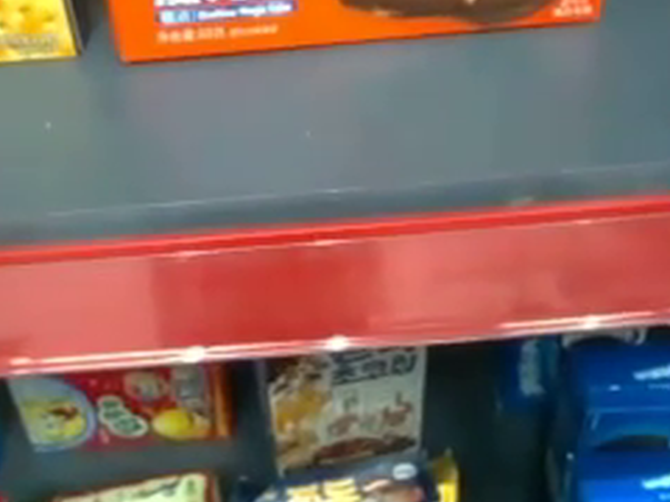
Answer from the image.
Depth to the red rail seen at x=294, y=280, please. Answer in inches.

11.0

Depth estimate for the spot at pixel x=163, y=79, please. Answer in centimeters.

32.1

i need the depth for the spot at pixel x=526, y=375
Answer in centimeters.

69.2

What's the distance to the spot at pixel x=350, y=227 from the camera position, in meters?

0.276

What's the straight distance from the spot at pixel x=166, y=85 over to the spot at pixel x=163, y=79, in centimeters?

0.4

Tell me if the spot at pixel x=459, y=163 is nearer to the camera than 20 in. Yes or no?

Yes

